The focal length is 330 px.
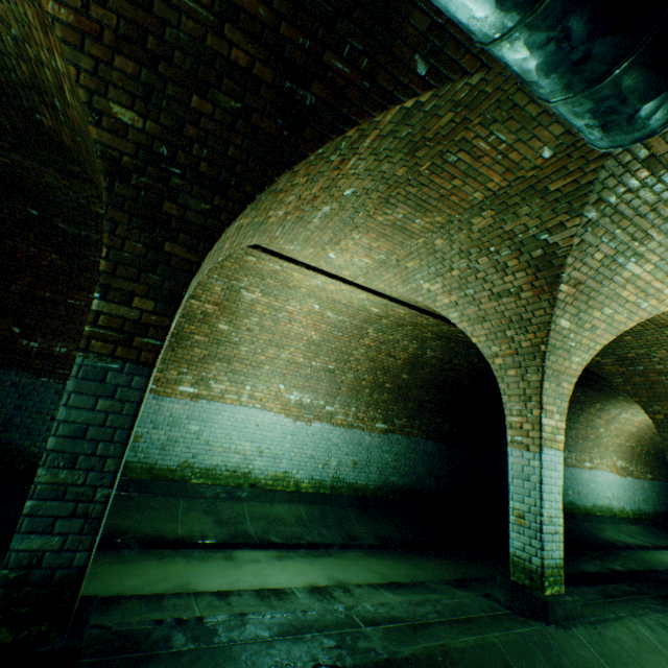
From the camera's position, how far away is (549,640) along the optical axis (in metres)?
3.42

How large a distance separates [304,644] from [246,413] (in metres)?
5.20

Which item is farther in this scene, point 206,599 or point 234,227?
point 206,599

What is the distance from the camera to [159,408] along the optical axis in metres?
6.75

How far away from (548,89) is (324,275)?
14.7 ft

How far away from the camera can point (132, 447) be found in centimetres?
643

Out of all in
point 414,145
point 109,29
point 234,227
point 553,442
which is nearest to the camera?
point 109,29

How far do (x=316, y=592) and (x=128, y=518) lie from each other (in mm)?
3512

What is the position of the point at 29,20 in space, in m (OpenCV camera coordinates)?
(-2.04, -2.11, 2.24)

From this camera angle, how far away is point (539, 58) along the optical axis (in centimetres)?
154

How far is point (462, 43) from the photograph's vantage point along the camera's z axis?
7.50 feet

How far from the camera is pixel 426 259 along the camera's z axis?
16.3ft

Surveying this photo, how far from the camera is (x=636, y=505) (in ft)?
47.2

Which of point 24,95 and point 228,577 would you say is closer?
point 24,95

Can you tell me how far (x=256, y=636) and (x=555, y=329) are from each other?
4.57 m

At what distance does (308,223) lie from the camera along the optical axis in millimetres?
4301

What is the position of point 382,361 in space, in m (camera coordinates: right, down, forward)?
(1.28, 0.73, 8.83)

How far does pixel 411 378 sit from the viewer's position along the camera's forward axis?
9375 mm

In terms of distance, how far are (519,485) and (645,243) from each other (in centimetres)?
327

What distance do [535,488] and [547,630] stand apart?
4.59ft

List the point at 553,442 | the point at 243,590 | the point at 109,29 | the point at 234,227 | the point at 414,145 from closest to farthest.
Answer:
1. the point at 109,29
2. the point at 234,227
3. the point at 414,145
4. the point at 243,590
5. the point at 553,442

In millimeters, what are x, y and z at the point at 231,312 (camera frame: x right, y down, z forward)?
(-2191, -456, 7117)
